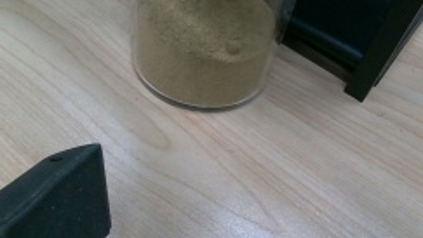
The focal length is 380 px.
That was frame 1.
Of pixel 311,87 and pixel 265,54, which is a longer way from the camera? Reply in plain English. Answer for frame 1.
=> Given pixel 311,87 and pixel 265,54, the farther one from the lens is pixel 311,87.
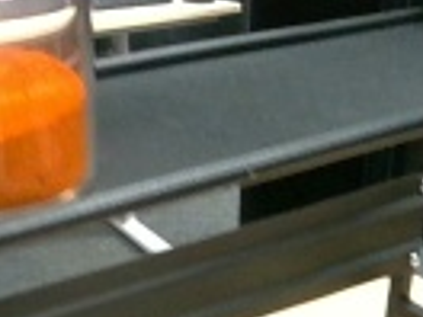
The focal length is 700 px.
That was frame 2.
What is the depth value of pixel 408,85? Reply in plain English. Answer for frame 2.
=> The scene depth at pixel 408,85 is 27.8 cm.
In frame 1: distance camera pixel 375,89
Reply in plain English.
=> The camera sees pixel 375,89 at a depth of 12.6 cm.
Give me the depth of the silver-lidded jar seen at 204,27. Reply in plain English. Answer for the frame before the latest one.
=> The depth of the silver-lidded jar seen at 204,27 is 9.0 cm.
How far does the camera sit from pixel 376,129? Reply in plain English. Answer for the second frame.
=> The image puts pixel 376,129 at a depth of 21.5 cm.
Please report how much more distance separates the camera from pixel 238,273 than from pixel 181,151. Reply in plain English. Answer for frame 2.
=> The extra depth of pixel 238,273 over pixel 181,151 is 13.6 cm.
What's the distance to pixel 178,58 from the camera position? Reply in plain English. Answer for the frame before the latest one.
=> The depth of pixel 178,58 is 9.8 cm.
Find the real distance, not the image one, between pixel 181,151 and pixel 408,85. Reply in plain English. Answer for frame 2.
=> The distance separating pixel 181,151 and pixel 408,85 is roughly 10.9 cm.
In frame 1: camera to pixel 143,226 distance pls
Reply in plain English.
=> From the lens, pixel 143,226 is about 8.6 cm away.
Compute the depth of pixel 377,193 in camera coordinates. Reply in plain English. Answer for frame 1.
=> The camera is separated from pixel 377,193 by 9.9 cm.
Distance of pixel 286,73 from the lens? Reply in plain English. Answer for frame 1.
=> Looking through the camera, pixel 286,73 is about 12.5 cm away.
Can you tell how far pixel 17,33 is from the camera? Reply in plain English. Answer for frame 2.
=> Relative to the camera, pixel 17,33 sits at a depth of 14.9 cm.
